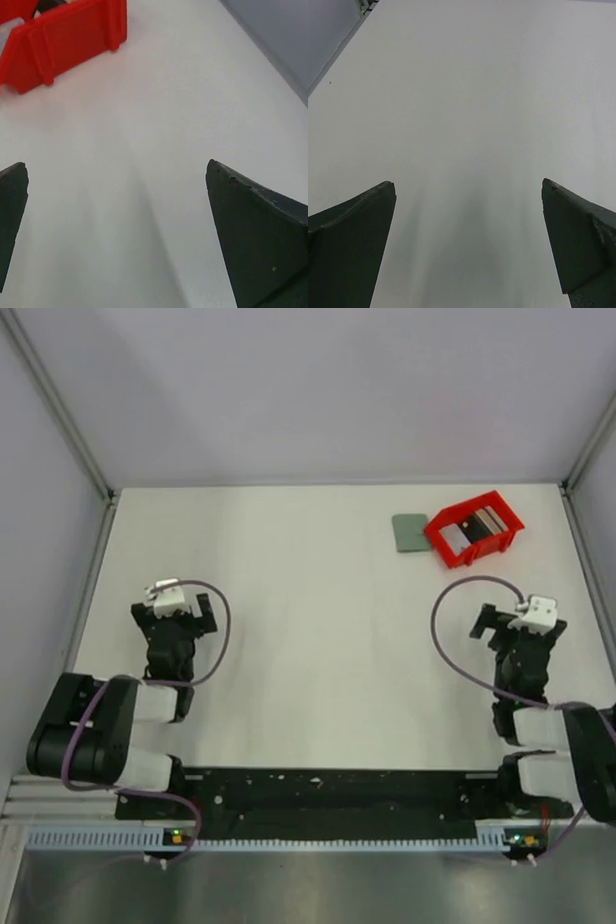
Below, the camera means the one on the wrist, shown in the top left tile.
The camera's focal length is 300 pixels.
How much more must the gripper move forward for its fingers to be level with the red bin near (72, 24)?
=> 0.190 m
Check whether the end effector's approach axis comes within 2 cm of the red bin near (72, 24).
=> No
